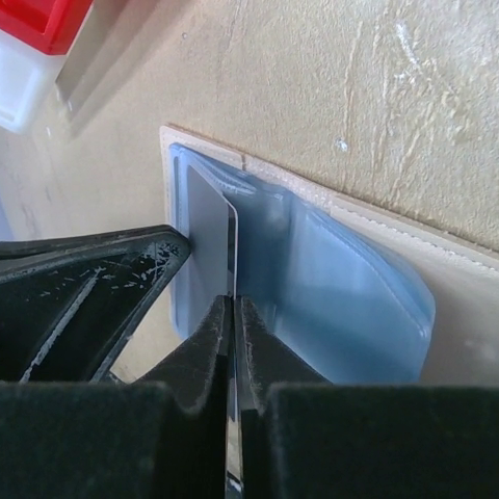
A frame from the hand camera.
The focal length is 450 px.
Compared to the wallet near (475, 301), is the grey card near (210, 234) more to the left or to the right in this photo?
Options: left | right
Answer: left
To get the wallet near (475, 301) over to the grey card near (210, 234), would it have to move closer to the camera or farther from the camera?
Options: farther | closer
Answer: farther
